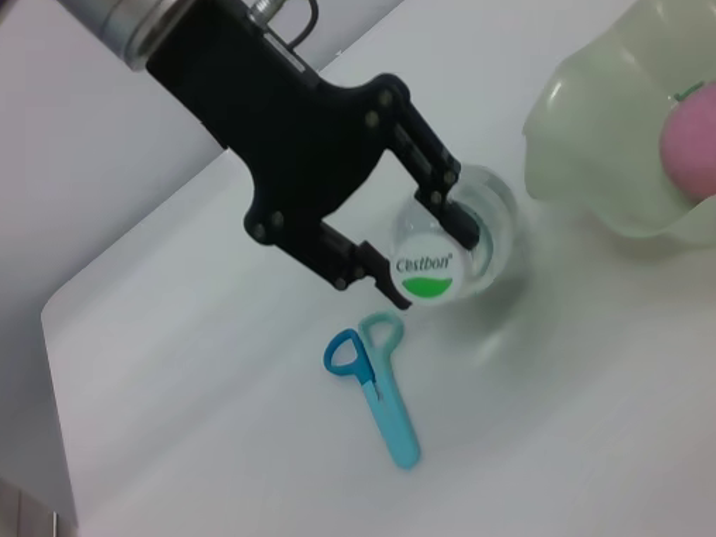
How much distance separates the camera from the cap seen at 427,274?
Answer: 40.4 centimeters
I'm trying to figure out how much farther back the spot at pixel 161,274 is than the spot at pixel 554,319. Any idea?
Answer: 30.2 centimeters
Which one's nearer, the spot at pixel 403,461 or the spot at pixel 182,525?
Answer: The spot at pixel 403,461
